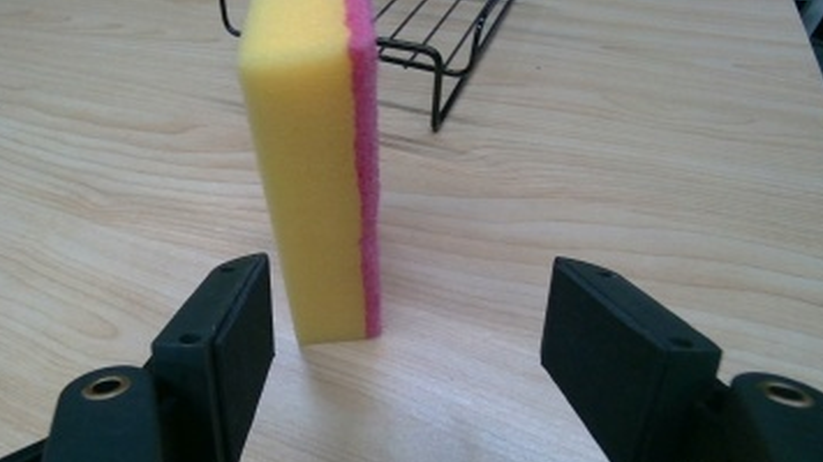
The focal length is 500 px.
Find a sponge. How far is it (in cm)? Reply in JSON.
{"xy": [308, 61], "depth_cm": 10.4}
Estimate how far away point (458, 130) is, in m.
0.27
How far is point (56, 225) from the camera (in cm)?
23.4
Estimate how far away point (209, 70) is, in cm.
32.3
